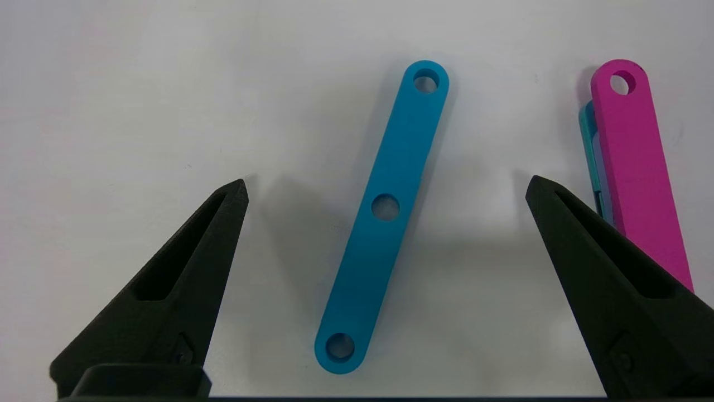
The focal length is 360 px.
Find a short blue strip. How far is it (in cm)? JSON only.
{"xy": [384, 214], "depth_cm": 13.6}
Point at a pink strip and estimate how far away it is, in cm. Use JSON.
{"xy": [636, 168], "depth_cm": 12.9}
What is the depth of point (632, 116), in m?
0.13
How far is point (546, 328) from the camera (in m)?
0.13
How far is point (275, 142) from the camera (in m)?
0.14
